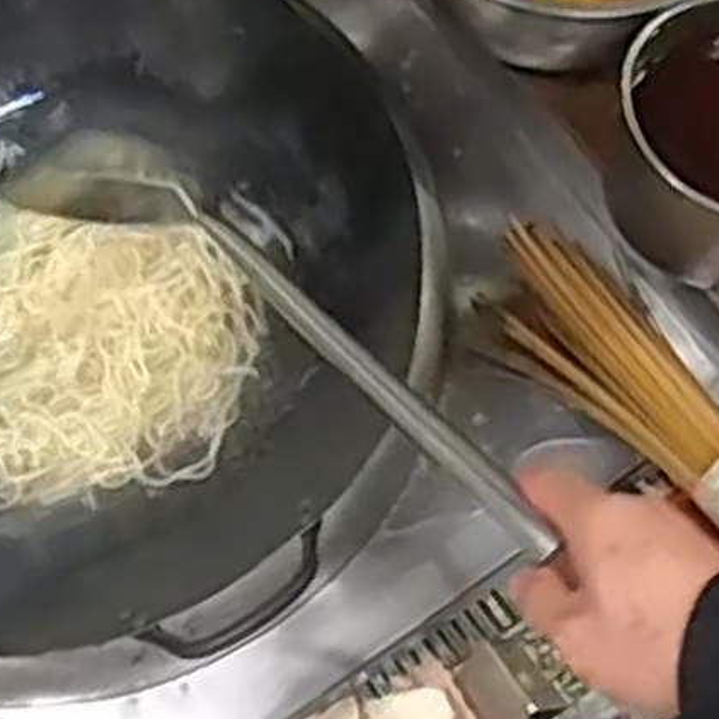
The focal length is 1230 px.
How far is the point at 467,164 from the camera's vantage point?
93.6 centimetres

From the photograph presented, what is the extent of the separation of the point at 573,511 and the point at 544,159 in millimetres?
459

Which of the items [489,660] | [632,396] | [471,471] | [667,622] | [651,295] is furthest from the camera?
[651,295]

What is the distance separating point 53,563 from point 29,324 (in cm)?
16.5

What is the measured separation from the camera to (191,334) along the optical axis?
78.4 cm

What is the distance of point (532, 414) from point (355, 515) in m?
0.14

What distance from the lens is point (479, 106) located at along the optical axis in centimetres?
94.5

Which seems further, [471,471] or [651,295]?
[651,295]

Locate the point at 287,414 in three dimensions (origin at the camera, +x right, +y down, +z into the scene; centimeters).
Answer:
(-4.4, 3.4, 76.1)

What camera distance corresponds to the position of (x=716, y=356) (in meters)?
0.85

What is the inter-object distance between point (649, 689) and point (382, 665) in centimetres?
33.6

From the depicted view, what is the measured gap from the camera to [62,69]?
2.730 ft

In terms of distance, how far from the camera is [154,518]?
0.73 meters

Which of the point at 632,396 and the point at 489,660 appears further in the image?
the point at 632,396

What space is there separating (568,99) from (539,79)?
0.03m

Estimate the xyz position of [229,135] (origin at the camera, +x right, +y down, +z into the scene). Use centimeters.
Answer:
(-8.5, -14.7, 80.3)

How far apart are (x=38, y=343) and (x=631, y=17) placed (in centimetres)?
43.3

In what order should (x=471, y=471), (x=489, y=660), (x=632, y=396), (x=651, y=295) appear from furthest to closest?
(x=651, y=295), (x=632, y=396), (x=489, y=660), (x=471, y=471)

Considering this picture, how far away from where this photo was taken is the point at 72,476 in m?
0.75

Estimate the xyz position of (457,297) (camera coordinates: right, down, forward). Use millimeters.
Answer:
(70, -44, 872)

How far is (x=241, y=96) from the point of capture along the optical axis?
2.581 feet

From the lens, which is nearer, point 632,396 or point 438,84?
point 632,396

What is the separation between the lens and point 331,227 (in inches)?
30.21
